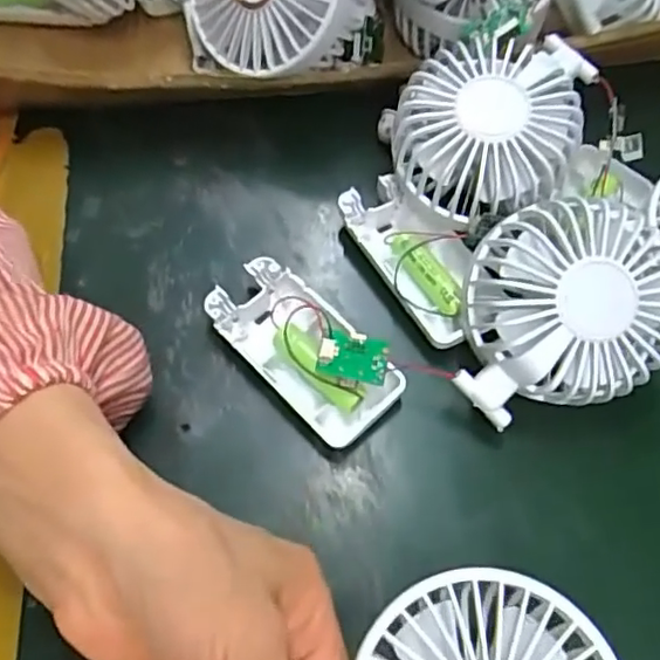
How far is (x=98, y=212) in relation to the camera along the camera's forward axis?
35.1 centimetres

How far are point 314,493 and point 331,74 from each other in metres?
0.21

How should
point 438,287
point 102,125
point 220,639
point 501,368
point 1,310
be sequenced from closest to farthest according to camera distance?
point 220,639 → point 1,310 → point 501,368 → point 438,287 → point 102,125

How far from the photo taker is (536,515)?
0.29 metres

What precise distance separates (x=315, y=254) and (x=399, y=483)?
0.396 ft

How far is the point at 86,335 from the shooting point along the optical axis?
26.3cm

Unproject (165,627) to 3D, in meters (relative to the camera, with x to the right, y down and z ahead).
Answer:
(-0.047, 0.086, 0.197)

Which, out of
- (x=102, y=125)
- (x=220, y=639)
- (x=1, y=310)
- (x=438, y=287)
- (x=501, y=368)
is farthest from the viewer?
(x=102, y=125)

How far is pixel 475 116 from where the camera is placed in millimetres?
305

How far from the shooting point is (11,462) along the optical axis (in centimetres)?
22.1

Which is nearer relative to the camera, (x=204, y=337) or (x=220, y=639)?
(x=220, y=639)

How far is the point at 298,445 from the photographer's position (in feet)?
0.98

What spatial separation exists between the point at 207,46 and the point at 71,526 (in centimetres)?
25.0

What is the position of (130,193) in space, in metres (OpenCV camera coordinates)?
(-0.104, -0.071, 0.358)

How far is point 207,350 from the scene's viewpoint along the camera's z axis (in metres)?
0.32

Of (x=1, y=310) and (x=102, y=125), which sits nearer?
(x=1, y=310)

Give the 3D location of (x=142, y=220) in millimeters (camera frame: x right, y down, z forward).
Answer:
(-95, -56, 347)

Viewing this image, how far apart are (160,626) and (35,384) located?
0.09 meters

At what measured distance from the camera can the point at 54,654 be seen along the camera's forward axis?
0.26 meters

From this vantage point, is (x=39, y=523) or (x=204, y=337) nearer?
(x=39, y=523)

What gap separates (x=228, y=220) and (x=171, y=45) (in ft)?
0.47

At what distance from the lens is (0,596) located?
0.878 feet

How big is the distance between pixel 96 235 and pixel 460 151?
0.18 meters
